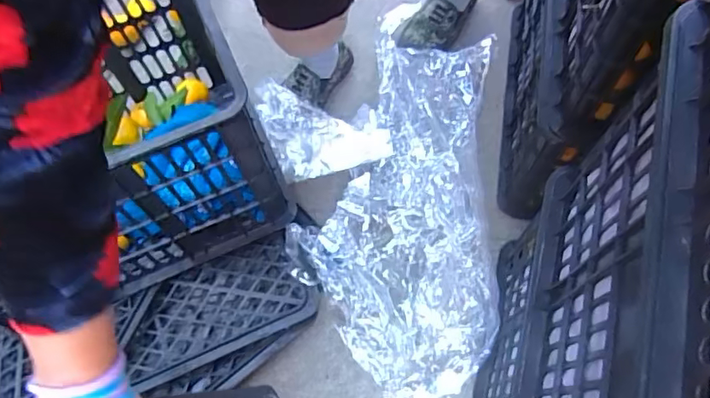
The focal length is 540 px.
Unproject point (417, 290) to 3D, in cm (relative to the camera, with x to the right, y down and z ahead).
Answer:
(10.5, 15.3, 88.9)

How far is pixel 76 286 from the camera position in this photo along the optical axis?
0.366m

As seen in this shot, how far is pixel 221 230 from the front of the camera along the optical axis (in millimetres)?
879

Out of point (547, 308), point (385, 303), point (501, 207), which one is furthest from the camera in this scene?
point (501, 207)

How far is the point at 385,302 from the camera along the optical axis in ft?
2.835

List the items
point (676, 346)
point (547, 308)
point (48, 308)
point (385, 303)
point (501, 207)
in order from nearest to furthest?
point (676, 346), point (48, 308), point (547, 308), point (385, 303), point (501, 207)

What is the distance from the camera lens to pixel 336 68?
1.038 meters

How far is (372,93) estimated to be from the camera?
1.088m

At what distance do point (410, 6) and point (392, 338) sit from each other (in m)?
0.614

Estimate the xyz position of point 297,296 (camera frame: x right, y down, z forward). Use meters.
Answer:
(-0.094, 0.161, 0.886)

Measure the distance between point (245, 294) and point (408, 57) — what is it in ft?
1.737

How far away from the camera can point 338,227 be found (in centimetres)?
89.5

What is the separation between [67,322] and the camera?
37.0 cm

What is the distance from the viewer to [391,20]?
1.011 meters

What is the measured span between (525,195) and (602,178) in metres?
0.417

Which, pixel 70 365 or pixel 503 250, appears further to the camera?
pixel 503 250

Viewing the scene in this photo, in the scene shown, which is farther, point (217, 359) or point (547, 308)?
point (217, 359)

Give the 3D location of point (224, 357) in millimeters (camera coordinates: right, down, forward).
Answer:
(-213, 259, 877)

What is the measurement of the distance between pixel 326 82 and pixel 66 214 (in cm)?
72.5

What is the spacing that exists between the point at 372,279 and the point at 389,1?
2.079 ft

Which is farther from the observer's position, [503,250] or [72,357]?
[503,250]

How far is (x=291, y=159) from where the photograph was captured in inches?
37.69

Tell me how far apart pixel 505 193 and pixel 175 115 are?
1.910 feet
